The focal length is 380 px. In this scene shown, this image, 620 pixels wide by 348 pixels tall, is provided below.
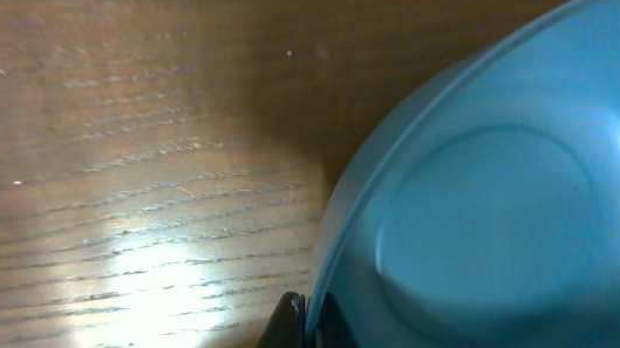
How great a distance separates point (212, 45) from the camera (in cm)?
12.5

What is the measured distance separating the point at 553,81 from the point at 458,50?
32 millimetres

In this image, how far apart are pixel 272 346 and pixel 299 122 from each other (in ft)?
0.279

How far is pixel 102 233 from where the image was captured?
133 mm

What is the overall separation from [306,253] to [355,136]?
4.8cm

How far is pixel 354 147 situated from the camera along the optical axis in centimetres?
13.9

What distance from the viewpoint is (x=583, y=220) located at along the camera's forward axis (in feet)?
0.464

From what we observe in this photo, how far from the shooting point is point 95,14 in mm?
118

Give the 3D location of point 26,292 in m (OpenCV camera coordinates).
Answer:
(-0.102, 0.043, 0.133)

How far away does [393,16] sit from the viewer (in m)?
0.131

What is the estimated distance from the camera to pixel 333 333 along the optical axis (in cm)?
6.9

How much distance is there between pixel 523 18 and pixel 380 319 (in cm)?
11.8

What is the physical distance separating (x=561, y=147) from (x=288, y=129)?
0.314 ft

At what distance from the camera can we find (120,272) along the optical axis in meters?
0.137

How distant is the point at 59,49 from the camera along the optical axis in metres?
0.118

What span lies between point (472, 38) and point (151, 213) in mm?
130

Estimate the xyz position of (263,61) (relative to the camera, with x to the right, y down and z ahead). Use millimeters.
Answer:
(-16, -38, 128)

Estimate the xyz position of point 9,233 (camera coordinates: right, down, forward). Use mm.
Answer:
(-104, 21, 128)
